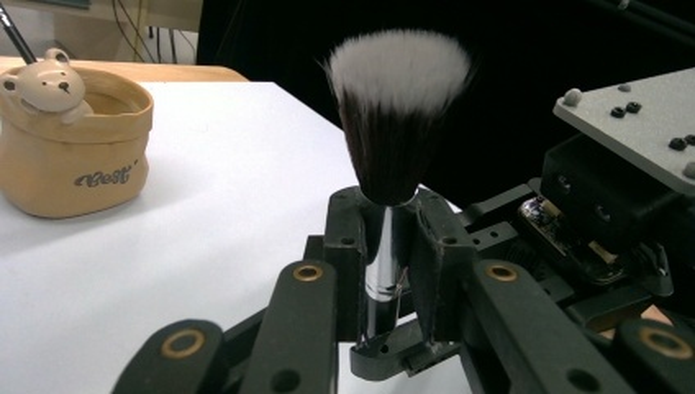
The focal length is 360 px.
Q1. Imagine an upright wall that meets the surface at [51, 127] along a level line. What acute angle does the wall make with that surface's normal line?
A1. ~89 degrees

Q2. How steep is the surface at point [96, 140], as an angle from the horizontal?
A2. ~89 degrees

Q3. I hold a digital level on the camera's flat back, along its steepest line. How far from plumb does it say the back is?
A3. ~30 degrees

